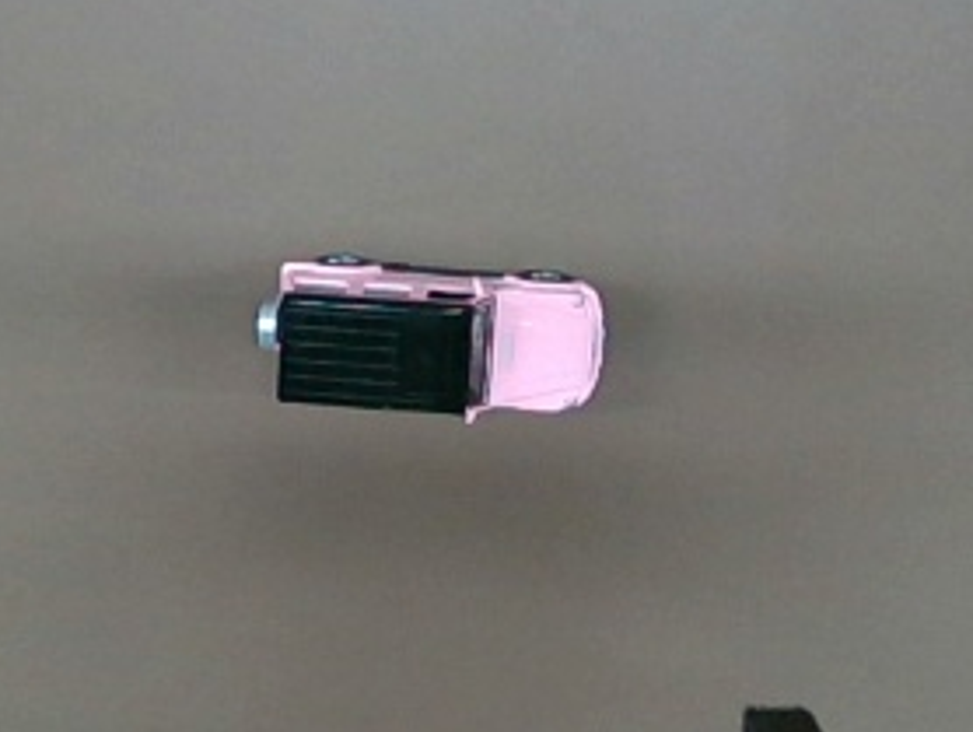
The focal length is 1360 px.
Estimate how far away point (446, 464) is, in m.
0.56
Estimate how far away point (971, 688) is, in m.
0.56
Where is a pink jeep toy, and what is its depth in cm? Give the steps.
Pixel: (386, 337)
Opposite edges: (256, 325), (601, 354)
Span in the image = sqrt((601 - 256)^2 + (354 - 325)^2) = 346 px
Physical span ≈ 13.0 cm
Distance = focal length * physical span / span in the image = 1360 * 13.0 / 346 = 51.1 cm
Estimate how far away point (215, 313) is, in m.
0.55
